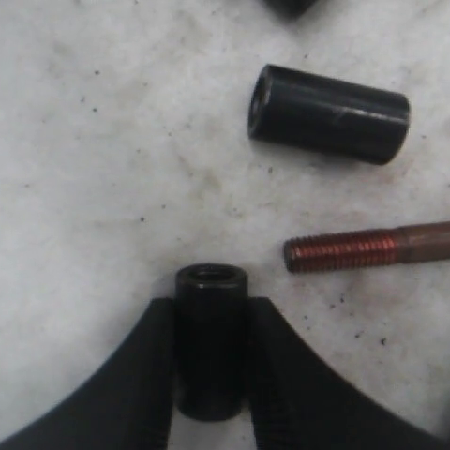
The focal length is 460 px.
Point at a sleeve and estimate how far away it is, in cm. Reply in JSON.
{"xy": [208, 319], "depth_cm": 10.6}
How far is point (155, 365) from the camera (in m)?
0.084
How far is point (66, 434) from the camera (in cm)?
6.2
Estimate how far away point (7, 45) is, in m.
0.108
